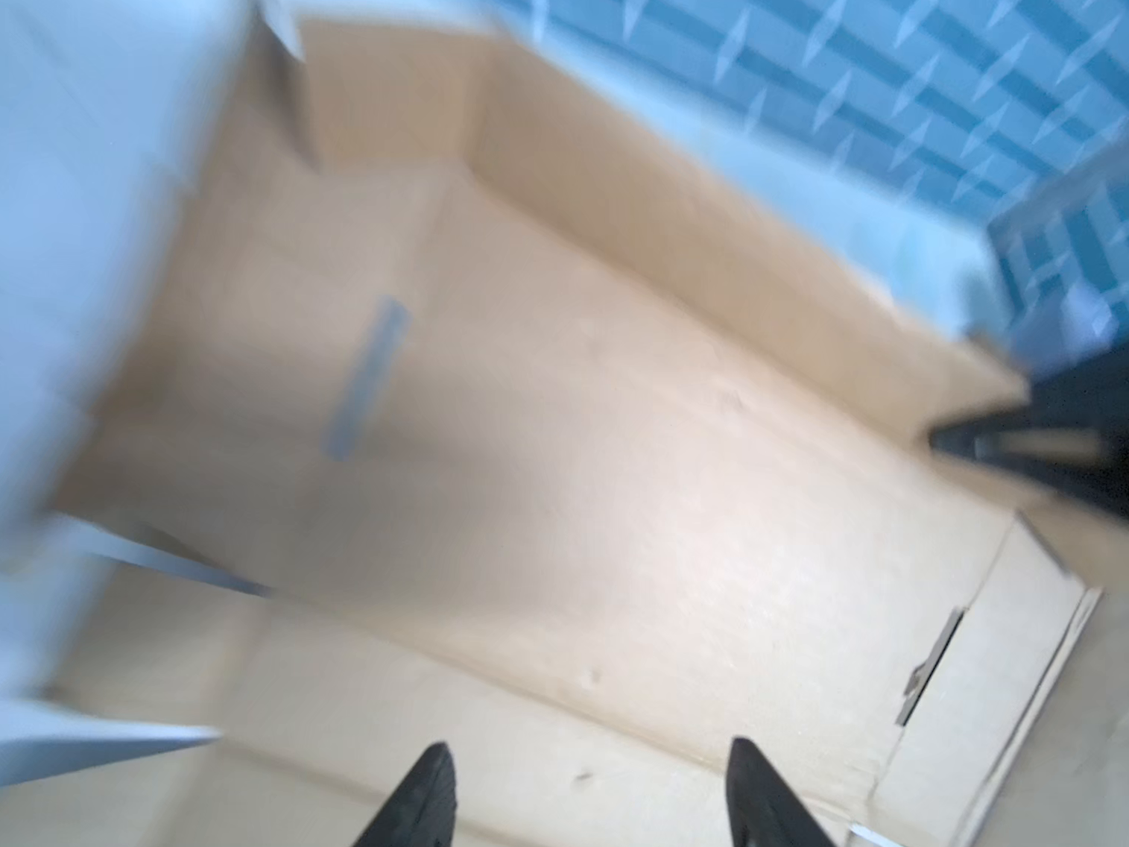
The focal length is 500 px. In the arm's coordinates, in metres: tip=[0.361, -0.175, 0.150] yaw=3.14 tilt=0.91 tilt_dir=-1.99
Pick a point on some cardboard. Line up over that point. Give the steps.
Cardboard: at (632, 545)
Spot straight below the gripper: (435, 715)
Gap right in the image: about 0.070 m
Gap up in the image: about 0.061 m
Image right, in the arm's axes = (cos(yaw), sin(yaw)) = (cos(3.14), sin(3.14)) = (-1.000, 0.002)
Image up, in the arm's axes = (-sin(yaw), cos(yaw)) = (-0.002, -1.000)
Move = gap right * image right + gap up * image up = 0.070 * (-1.000, 0.002) + 0.061 * (-0.002, -1.000) = (-0.070, -0.061) m
Target = tip + move = (0.361, -0.175) + (-0.070, -0.061) = (0.291, -0.236) m
Length of the move = sqrt((-0.070)^2 + (-0.061)^2) = 0.093 m
Lined up before the move (within 0.02 m)? 0.093 >= 0.02, so no
